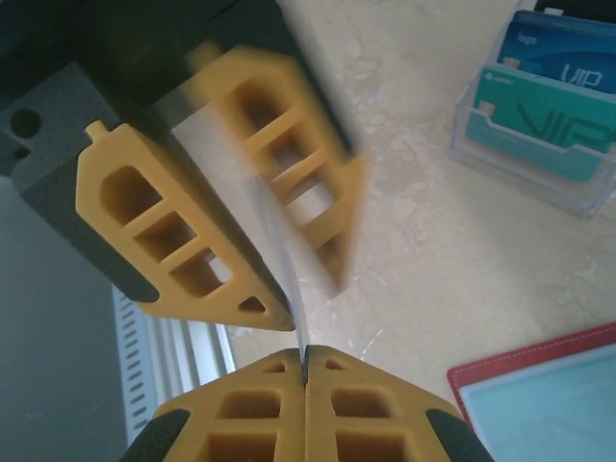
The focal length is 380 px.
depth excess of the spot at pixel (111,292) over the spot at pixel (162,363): 70 millimeters
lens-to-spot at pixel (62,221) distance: 80 millimeters
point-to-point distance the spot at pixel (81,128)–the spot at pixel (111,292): 402 millimeters
